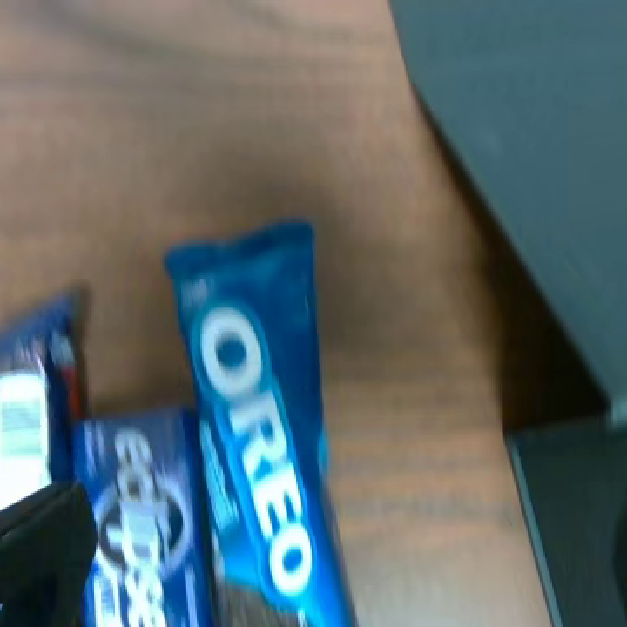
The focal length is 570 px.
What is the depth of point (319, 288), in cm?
22.7
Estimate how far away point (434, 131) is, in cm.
25.2
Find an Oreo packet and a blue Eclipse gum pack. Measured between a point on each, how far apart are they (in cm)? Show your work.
Oreo packet: at (242, 279), depth ≈ 18.7 cm
Blue Eclipse gum pack: at (138, 451), depth ≈ 18.3 cm
Gap across the image ≈ 6.5 cm
Depth gap = 18.7 - 18.3 = 0.4 cm
Total distance = √(gap across the image² + depth gap²) = √(6.5² + 0.4²) = 6.5 cm
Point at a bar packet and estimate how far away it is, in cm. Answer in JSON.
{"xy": [28, 389], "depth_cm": 18.1}
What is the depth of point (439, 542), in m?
0.206
